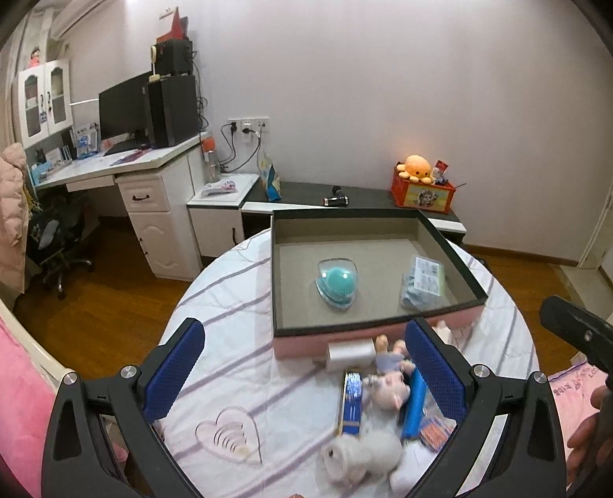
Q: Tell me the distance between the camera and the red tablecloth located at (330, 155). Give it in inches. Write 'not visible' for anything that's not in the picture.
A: not visible
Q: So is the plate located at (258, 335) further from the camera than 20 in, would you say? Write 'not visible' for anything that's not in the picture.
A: not visible
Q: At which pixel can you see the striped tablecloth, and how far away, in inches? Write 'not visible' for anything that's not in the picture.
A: (245, 368), 9.4 in
